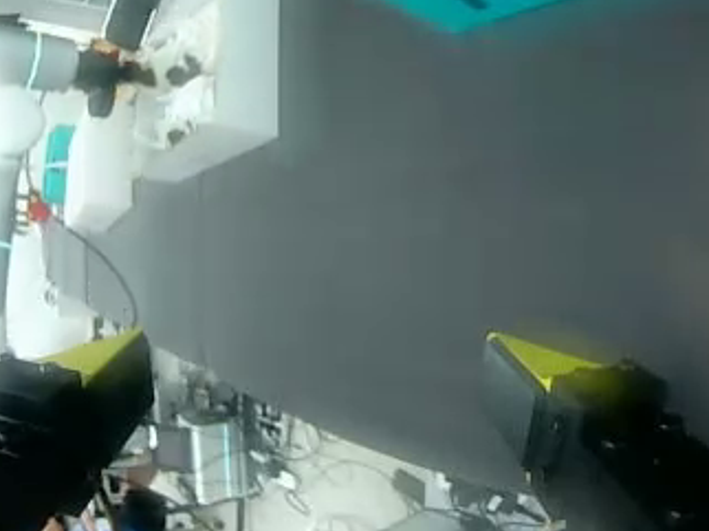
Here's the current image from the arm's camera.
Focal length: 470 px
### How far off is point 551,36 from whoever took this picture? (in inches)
about 12.4 in

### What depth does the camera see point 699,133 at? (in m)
about 0.239 m

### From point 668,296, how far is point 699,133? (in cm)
about 11.0 cm

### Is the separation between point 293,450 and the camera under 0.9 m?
no

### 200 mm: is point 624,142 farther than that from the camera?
yes

